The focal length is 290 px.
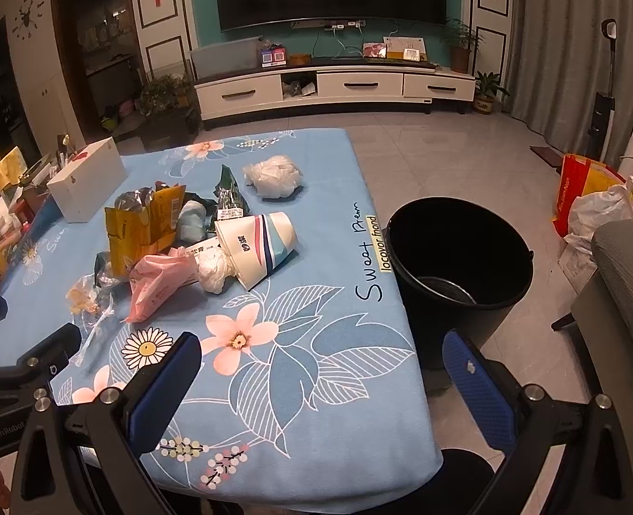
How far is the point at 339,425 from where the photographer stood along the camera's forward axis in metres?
0.227

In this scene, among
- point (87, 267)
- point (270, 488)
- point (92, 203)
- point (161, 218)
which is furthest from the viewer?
point (92, 203)

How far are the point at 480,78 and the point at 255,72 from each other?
1.801 m

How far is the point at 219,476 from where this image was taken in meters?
0.193

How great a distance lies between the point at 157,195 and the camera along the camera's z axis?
29.8 centimetres

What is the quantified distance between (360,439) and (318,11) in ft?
7.416

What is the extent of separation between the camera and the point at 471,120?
179.5cm

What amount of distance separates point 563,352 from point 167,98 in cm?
261.5

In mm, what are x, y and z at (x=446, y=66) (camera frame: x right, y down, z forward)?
(1045, -1542, 1797)

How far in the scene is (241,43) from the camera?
148.8cm

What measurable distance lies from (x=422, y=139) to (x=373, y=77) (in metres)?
0.589

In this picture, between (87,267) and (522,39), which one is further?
(522,39)

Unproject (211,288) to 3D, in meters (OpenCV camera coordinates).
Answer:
(-0.125, 0.037, 0.326)

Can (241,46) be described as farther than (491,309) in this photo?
Yes

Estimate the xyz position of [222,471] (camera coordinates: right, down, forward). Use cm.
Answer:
(-8.6, 19.2, 19.8)

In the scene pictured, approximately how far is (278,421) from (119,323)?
0.797 feet

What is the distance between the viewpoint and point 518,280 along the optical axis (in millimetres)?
330

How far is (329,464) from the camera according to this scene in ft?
0.665

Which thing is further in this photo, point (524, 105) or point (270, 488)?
point (524, 105)

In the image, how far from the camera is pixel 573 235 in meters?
0.714

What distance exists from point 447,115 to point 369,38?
842 millimetres

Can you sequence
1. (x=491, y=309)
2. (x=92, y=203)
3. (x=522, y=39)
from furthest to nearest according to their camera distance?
1. (x=522, y=39)
2. (x=92, y=203)
3. (x=491, y=309)

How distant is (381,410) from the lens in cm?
23.2
